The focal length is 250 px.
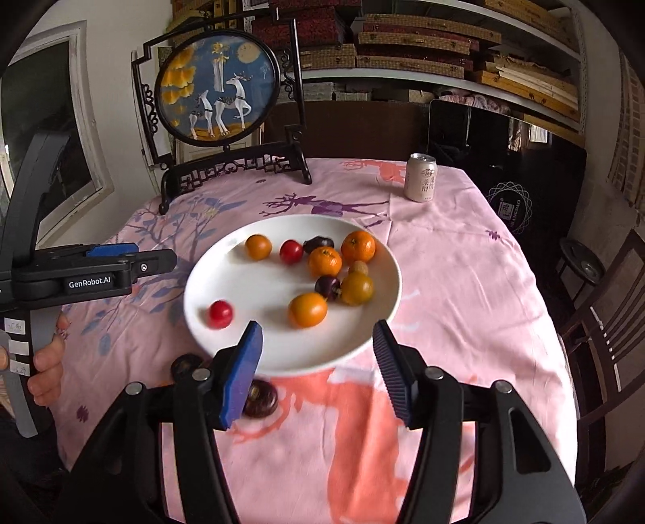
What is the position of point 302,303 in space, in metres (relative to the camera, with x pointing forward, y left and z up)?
(0.245, 0.017, -0.040)

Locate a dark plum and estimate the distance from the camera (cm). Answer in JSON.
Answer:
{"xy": [327, 287], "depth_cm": 27.3}

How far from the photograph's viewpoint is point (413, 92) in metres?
0.963

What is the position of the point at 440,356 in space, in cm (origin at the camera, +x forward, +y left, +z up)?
(22.1, -12.4, -9.6)

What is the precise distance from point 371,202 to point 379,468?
0.435 metres

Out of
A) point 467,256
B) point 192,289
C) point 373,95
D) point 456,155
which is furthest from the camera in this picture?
point 373,95

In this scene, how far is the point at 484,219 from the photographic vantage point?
1.300 ft

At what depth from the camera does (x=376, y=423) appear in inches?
7.05

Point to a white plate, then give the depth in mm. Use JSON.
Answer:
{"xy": [259, 296], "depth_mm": 299}

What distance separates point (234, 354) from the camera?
0.298ft

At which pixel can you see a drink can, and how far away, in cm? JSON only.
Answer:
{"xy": [420, 177], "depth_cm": 43.9}

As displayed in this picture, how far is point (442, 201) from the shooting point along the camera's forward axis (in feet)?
1.527

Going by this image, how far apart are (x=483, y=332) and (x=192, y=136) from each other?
2.242 feet

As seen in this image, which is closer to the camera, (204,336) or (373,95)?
(204,336)

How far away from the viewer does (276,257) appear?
1.145 ft

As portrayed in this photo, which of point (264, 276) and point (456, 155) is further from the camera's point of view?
point (456, 155)

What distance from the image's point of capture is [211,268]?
317 millimetres

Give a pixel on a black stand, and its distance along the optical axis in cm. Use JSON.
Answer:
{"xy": [220, 93], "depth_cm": 44.7}

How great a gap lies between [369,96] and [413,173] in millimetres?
947

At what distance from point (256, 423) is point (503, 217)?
1.363 metres

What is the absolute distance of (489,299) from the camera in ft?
0.858
